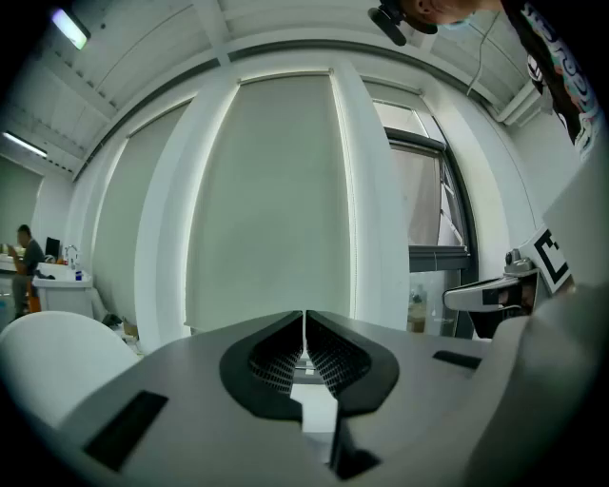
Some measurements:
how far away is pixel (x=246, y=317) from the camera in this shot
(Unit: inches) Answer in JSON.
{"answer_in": 24.3}

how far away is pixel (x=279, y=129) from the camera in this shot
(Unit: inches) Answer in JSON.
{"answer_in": 29.4}

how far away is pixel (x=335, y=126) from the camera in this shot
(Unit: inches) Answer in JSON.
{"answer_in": 28.4}

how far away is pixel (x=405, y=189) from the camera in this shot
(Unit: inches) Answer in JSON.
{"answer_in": 38.1}

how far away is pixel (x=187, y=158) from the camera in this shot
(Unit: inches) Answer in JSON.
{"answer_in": 24.3}

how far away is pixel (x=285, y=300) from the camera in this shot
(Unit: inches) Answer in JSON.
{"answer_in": 24.2}

